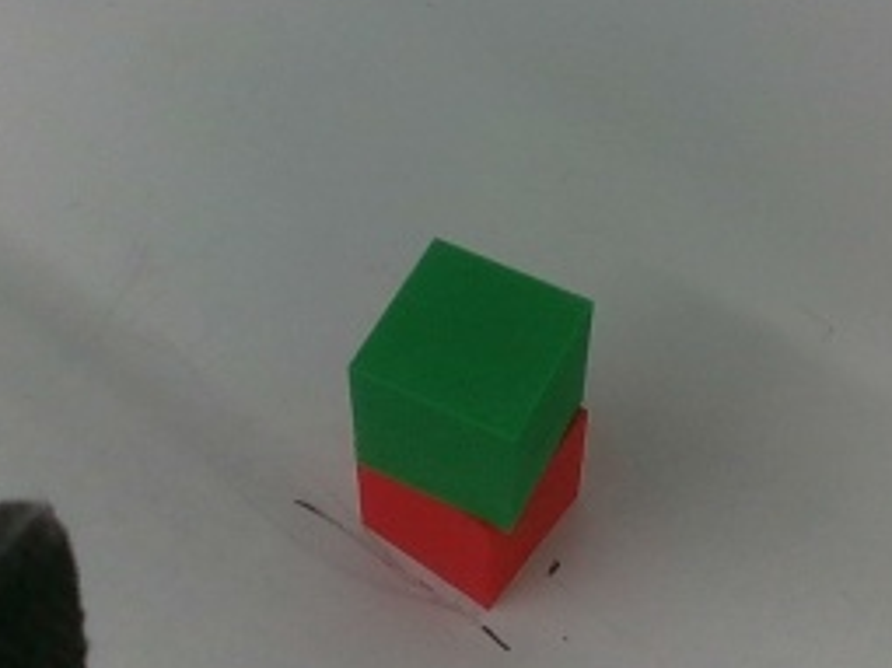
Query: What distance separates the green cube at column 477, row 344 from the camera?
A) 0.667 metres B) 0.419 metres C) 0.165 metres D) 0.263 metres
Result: B) 0.419 metres
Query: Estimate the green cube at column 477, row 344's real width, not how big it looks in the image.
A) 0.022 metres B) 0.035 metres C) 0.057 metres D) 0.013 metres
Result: C) 0.057 metres
